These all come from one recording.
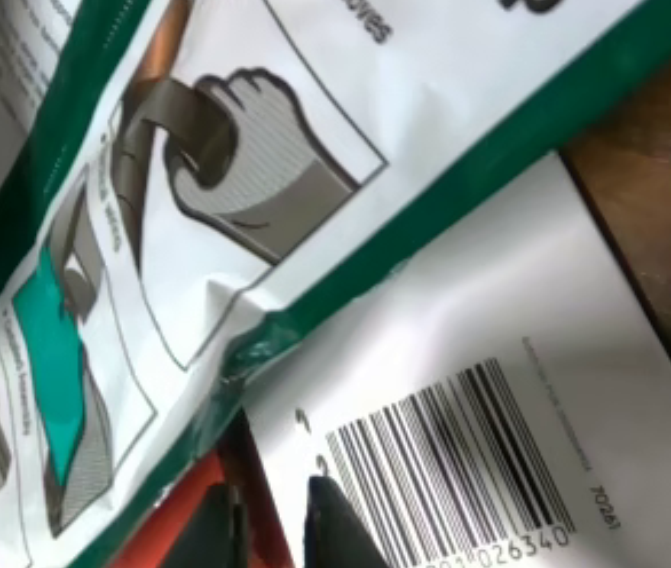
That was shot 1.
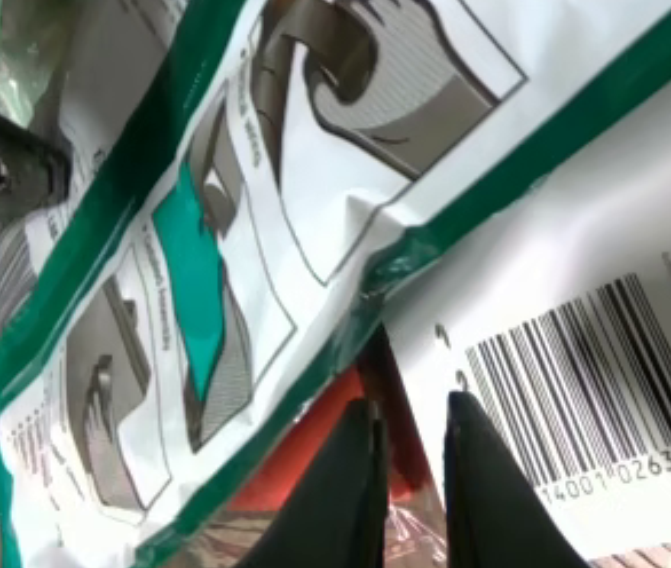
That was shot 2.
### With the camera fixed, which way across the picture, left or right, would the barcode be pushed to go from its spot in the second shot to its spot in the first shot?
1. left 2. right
1

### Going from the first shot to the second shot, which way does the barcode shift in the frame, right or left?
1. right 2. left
1

